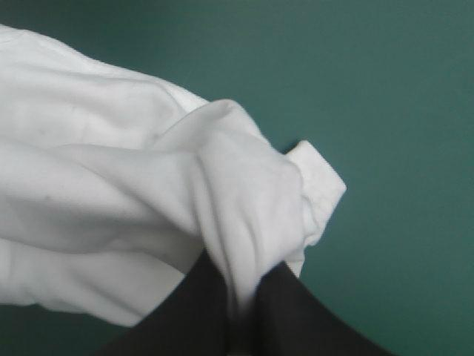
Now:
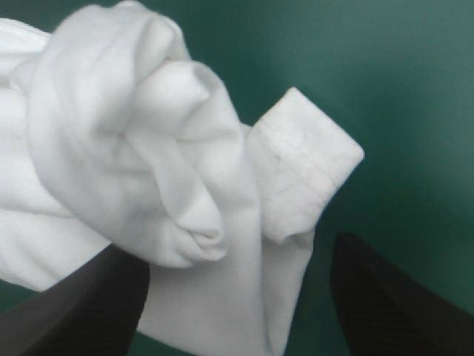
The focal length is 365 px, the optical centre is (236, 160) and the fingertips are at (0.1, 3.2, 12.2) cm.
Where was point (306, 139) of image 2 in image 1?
[315, 176]
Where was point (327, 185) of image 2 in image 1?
[330, 208]
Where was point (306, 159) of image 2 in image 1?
[316, 190]
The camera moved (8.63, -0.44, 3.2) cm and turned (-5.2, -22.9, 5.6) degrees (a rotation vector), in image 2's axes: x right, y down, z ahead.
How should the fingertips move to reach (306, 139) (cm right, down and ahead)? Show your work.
Same point in image 1: (315, 176)
Lens distortion: small
Corrected for the turn = (315, 176) rotated by (5.2, 22.9, -5.6) degrees = (492, 125)
Shift in x = 492 - 306 = 186 px
Pixels from centre = 492 - 236 = 256 px
Depth = (focal length * move right - pixels from centre * move ahead) / shift = (365 * 8.63 - 256 * 3.2) / 186 = (3149.95 - 819.2) / 186 = 2330.75 / 186 = 12.5 cm
Right of the camera = (x - centre x) * depth / focal length = (306 - 236) * 12.5 / 365 = 2.4 cm
Down from the camera = (y - centre y) * depth / focal length = (139 - 160) * 12.5 / 365 = -0.7 cm
Offset = (right, down, depth) - fingertips = (2.4, -0.7, 12.5) - (0.1, 3.2, 12.2) = (2.3, -3.9, 0.3) cm
Would closing now pinch that exact spot? no
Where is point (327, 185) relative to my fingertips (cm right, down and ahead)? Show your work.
Same point in image 1: (330, 208)
Lens distortion: small
Corrected for the turn = (330, 208) rotated by (5.2, 22.9, -5.6) degrees = (517, 161)
Shift in x = 517 - 327 = 190 px
Pixels from centre = 517 - 236 = 281 px
Depth = (focal length * move right - pixels from centre * move ahead) / shift = (365 * 8.63 - 281 * 3.2) / 190 = (3149.95 - 899.2) / 190 = 2250.75 / 190 = 11.8 cm
Right of the camera = (x - centre x) * depth / focal length = (327 - 236) * 11.8 / 365 = 2.9 cm
Down from the camera = (y - centre y) * depth / focal length = (185 - 160) * 11.8 / 365 = 0.8 cm
Offset = (right, down, depth) - fingertips = (2.9, 0.8, 11.8) - (0.1, 3.2, 12.2) = (2.8, -2.4, -0.4) cm
Would closing now pinch that exact spot? no
